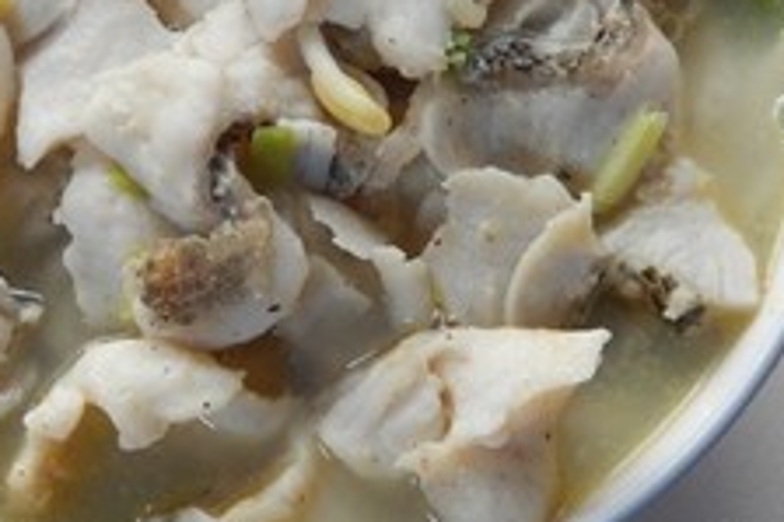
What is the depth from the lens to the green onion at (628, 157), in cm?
22.2
